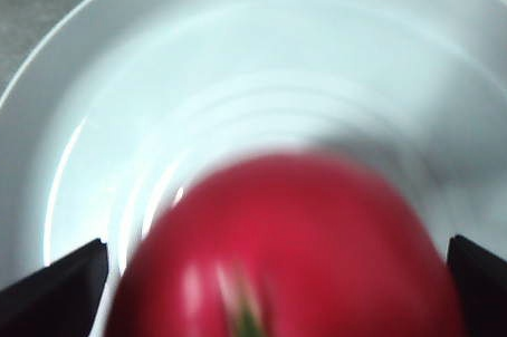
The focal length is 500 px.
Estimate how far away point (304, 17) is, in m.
0.15
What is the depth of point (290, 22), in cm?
15.2
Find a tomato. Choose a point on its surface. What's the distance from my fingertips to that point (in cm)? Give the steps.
Where the fingertips would meet: pixel (280, 253), depth ≈ 12.3 cm
Tomato: pixel (290, 279), depth ≈ 8.5 cm
Forward = object depth - fingertip depth = 8.5 - 12.3 = -3.8 cm
Right of the fingertips ≈ 0.1 cm
Down from the fingertips ≈ -0.5 cm
Straight-line distance = √(forward² + right² + down²) = √((-3.8)² + 0.1² + (-0.5)²) = 3.8 cm
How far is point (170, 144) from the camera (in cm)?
15.6
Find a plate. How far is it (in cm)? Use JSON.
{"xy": [279, 32], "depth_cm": 15.2}
